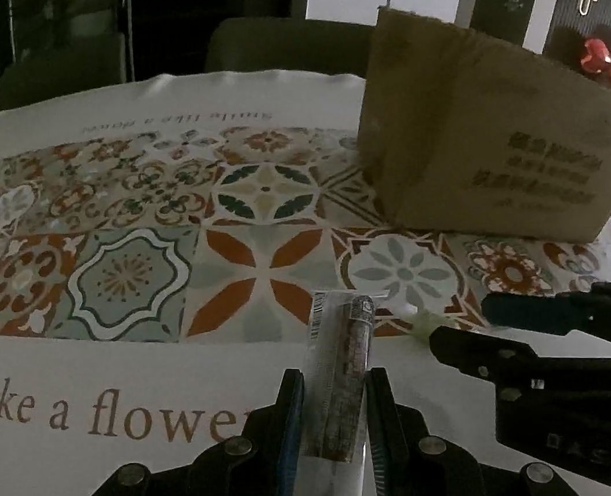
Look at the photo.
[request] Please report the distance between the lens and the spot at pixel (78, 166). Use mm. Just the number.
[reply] 326
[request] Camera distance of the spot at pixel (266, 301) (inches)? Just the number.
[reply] 8.0
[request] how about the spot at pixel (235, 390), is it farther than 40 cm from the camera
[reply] no
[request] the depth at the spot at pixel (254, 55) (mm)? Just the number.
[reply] 620
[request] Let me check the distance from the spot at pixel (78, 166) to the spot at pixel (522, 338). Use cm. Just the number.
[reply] 43.4
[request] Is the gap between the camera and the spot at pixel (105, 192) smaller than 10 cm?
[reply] no
